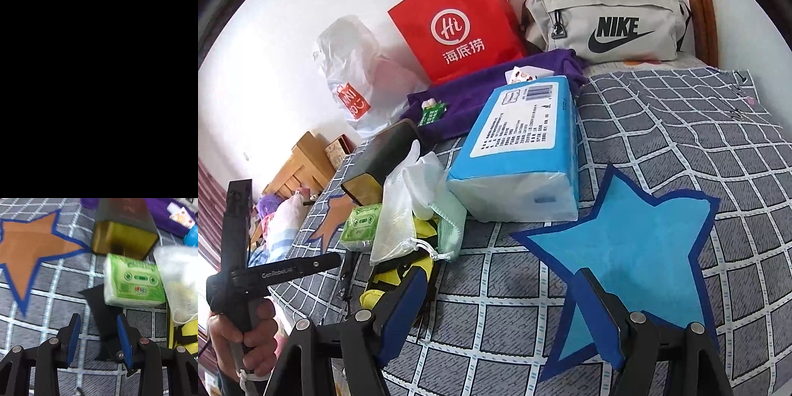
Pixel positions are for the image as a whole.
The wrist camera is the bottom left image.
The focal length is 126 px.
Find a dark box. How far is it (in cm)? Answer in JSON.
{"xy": [123, 223], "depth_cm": 12.2}
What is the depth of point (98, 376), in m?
0.108
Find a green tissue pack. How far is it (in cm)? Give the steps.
Location: (133, 282)
Edge pixels: (134, 258), (134, 307)
Apparent span = 307 − 258 = 49 px
Real span ≈ 5.5 cm
Depth = focal length × real span ÷ apparent span = 126 × 5.5 ÷ 49 = 14.1 cm
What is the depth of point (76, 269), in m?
0.156
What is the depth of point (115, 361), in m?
0.118
